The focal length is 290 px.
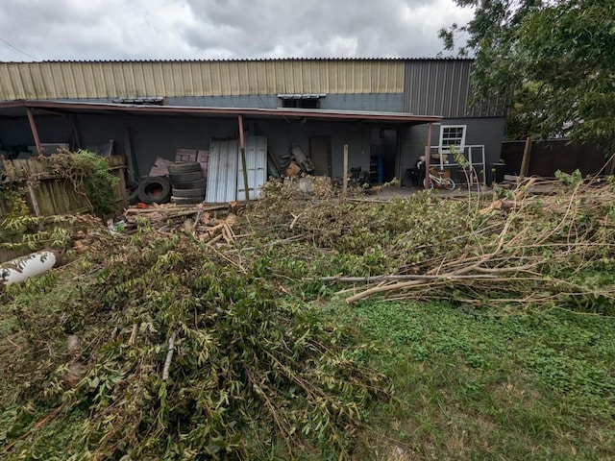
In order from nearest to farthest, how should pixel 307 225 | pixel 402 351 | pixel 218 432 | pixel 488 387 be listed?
1. pixel 218 432
2. pixel 488 387
3. pixel 402 351
4. pixel 307 225

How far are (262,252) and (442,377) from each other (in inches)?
106

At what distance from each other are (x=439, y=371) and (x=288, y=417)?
3.97ft

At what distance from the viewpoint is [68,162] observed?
5320 millimetres

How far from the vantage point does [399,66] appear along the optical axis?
34.8ft

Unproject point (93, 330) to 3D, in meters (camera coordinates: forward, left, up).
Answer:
(2.21, 1.60, -0.75)

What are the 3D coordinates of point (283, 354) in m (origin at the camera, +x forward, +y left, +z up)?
(2.10, 0.17, -0.89)

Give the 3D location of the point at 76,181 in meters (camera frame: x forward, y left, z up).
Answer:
(5.51, 4.33, 0.93)

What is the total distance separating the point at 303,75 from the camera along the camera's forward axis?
10422mm

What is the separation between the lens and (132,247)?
2.66 meters

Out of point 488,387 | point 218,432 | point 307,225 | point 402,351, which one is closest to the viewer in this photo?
point 218,432

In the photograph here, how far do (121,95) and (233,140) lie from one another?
4.49 metres

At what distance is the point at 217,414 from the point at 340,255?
8.99 ft

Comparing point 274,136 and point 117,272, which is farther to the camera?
point 274,136

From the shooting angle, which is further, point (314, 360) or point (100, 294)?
point (100, 294)

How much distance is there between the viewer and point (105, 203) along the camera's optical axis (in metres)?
6.12

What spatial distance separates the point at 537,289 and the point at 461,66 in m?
10.4

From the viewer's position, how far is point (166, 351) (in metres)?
1.91

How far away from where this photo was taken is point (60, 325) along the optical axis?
2.37 m

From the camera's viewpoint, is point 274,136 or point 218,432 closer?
point 218,432

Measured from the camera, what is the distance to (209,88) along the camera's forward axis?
10.3m

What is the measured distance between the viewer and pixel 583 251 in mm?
3277

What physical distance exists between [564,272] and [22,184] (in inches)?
298
